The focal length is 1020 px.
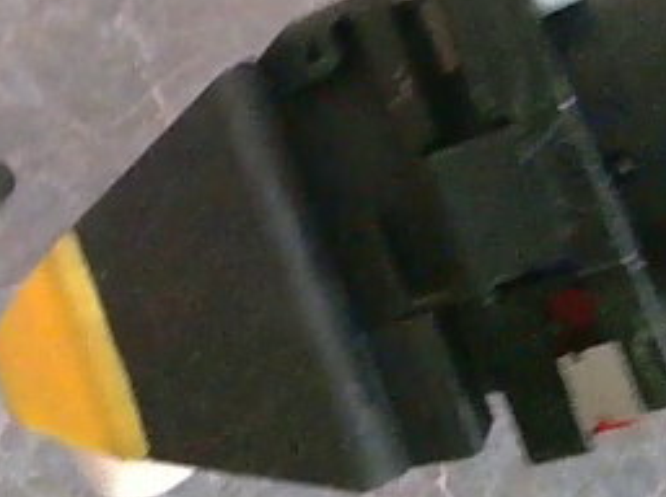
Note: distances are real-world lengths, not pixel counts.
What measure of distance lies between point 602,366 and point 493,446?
38.8cm

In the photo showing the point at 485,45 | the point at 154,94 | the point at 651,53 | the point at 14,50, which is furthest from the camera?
the point at 154,94

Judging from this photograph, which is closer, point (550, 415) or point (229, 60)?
point (550, 415)

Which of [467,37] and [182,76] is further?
[182,76]

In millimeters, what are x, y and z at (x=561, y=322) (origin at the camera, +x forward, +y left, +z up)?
(137, -28, -9)

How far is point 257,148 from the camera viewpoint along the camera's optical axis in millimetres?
137

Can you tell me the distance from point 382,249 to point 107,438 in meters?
0.050

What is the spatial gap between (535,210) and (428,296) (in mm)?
22

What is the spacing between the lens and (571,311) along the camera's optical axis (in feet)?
0.446

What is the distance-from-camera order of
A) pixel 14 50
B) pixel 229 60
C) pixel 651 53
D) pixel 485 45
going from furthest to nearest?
pixel 229 60 > pixel 14 50 > pixel 651 53 > pixel 485 45

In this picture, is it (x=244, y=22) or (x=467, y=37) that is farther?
(x=244, y=22)

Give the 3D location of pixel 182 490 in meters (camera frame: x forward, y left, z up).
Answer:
(0.380, 0.056, -0.090)

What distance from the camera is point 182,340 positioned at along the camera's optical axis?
0.143 metres

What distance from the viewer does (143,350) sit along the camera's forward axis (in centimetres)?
14.5

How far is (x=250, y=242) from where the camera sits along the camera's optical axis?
0.138 meters

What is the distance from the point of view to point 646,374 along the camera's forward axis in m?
0.126

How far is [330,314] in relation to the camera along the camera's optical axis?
13.8cm

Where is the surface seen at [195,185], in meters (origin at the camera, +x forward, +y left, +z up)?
(0.139, 0.019, 0.009)

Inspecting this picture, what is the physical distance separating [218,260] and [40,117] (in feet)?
1.037

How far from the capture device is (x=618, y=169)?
0.142 meters

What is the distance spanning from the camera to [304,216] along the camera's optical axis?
5.47 inches

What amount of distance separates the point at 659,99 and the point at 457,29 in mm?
33
